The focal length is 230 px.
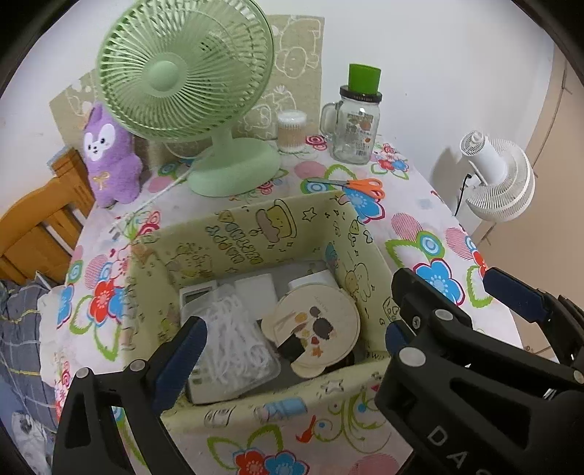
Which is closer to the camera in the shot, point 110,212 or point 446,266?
point 446,266

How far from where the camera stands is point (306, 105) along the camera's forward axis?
1.309 feet

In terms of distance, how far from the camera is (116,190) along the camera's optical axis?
31.0cm

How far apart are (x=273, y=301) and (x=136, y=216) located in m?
0.30

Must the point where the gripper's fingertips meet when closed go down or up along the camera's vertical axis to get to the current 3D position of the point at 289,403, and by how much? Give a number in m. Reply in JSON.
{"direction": "down", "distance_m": 0.043}

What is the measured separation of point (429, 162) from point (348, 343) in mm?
704

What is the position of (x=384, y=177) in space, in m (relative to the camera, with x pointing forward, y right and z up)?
(0.366, 0.162, 0.142)

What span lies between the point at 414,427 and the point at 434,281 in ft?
0.84

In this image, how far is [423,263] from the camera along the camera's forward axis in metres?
0.26

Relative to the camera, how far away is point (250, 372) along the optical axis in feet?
0.50

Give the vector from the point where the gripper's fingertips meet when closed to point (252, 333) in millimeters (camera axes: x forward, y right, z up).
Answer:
(42, -34, -28)

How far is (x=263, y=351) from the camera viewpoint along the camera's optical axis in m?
0.16

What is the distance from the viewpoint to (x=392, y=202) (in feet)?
1.07

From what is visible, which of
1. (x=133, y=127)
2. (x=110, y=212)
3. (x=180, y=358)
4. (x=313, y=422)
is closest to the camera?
(x=180, y=358)

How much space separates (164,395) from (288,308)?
135mm

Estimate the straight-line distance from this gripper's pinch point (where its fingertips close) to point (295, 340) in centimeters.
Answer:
5.5

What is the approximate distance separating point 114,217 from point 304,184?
0.36 m

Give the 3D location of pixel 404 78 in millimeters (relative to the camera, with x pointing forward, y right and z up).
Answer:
(361, 261, 421)

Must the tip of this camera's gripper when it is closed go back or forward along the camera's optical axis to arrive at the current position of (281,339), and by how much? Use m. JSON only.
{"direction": "forward", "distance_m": 0.045}

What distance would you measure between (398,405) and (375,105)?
38.9 cm

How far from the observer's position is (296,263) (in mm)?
248

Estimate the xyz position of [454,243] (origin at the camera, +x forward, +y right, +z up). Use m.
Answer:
(0.283, 0.247, 0.018)

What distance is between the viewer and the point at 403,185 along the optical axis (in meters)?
0.35

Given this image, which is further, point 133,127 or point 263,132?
point 263,132

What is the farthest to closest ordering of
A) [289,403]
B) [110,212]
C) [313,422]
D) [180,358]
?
1. [110,212]
2. [313,422]
3. [289,403]
4. [180,358]

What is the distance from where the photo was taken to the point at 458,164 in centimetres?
62.5

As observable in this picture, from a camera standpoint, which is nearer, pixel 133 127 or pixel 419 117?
pixel 133 127
